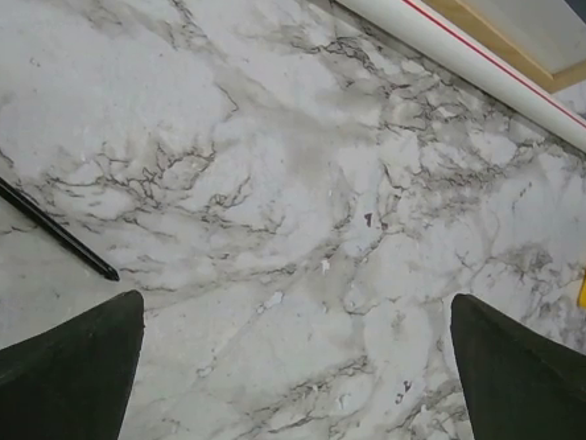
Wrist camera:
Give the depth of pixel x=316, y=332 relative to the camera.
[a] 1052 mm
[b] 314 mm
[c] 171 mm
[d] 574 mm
b

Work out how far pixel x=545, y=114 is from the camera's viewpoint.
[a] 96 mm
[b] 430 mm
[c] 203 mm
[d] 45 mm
b

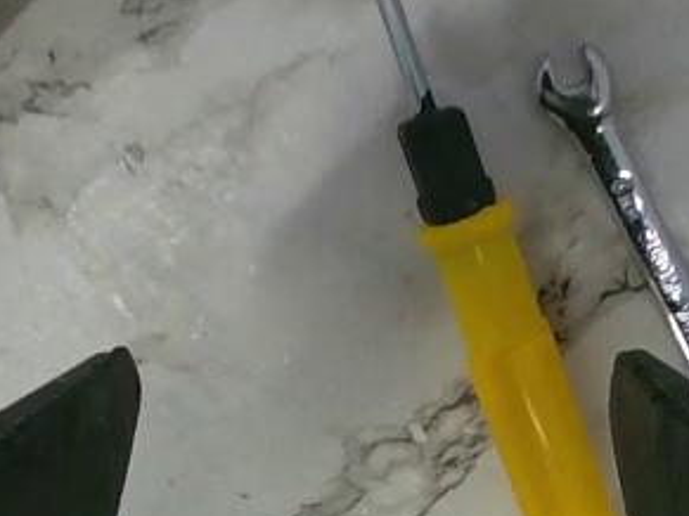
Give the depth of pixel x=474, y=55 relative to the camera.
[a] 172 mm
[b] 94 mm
a

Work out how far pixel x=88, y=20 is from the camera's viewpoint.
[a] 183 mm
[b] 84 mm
a

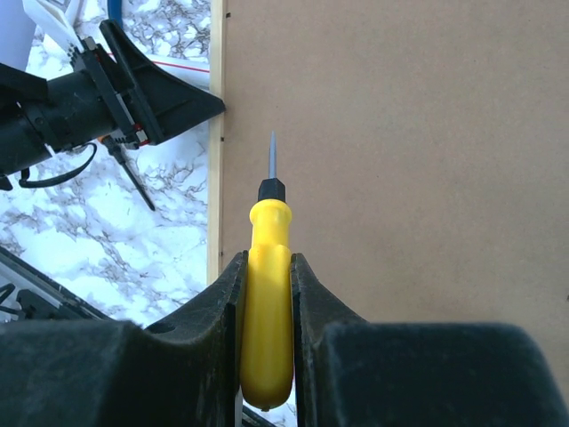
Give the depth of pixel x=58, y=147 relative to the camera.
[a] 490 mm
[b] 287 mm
b

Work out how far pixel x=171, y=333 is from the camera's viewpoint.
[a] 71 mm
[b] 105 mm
a

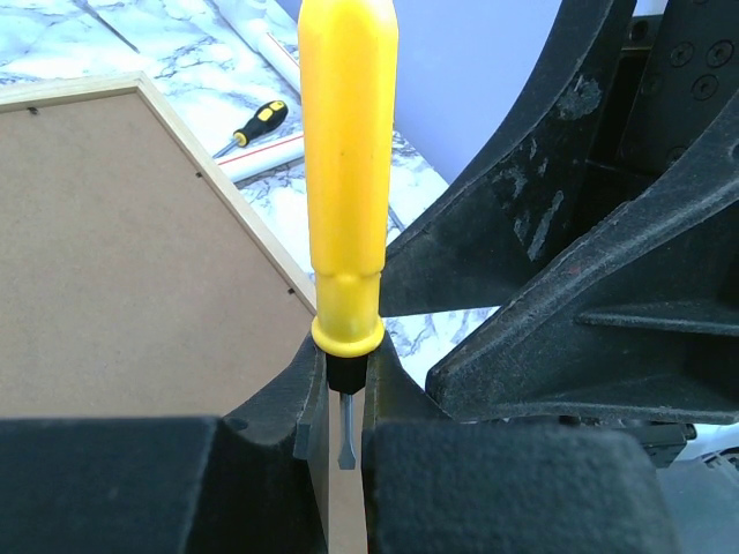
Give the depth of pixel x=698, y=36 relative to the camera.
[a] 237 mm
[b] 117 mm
b

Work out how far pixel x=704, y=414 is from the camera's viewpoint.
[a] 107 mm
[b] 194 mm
a

